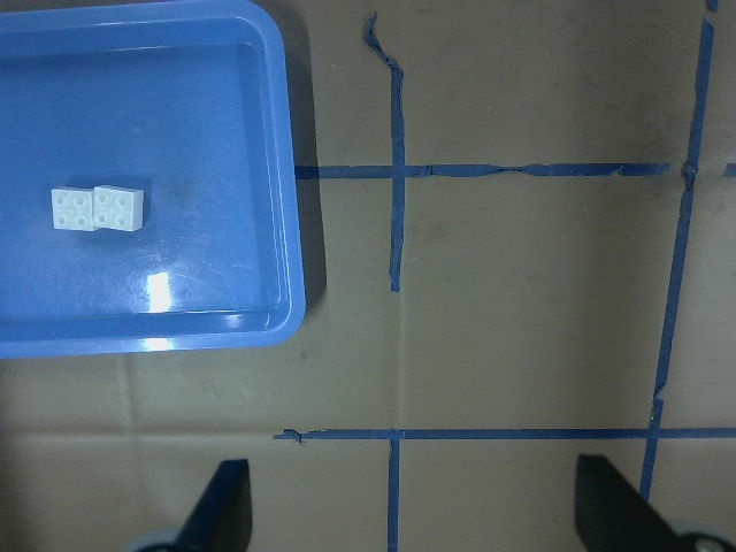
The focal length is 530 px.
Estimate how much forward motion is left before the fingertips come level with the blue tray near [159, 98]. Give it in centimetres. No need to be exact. 29 cm
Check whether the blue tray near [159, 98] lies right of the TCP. no
